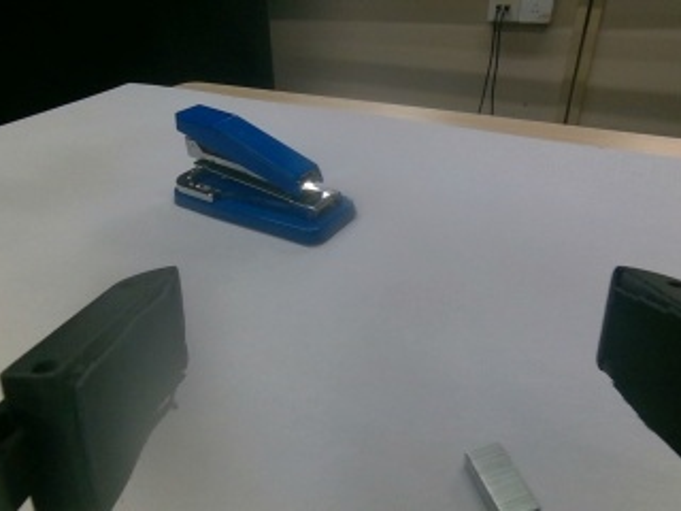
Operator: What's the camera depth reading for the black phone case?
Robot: I can't answer that: there isn't a black phone case in the photo.
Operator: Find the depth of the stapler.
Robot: approximately 29.1 centimeters
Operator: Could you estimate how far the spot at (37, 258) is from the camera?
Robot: approximately 28.8 centimeters
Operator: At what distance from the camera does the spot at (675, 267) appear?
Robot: approximately 23.7 centimeters
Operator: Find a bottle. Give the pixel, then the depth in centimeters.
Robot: I can't answer that: there isn't a bottle in the photo.
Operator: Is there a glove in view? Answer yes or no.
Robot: no
